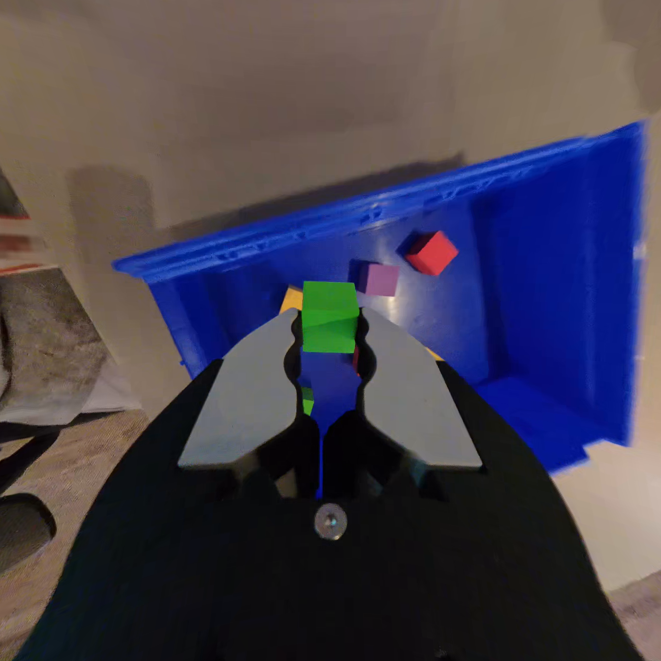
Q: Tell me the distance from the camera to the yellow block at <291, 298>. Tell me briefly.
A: About 21.7 cm from the camera.
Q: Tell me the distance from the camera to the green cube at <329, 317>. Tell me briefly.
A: About 12.2 cm from the camera.
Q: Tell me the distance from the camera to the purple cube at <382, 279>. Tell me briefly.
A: About 22.2 cm from the camera.
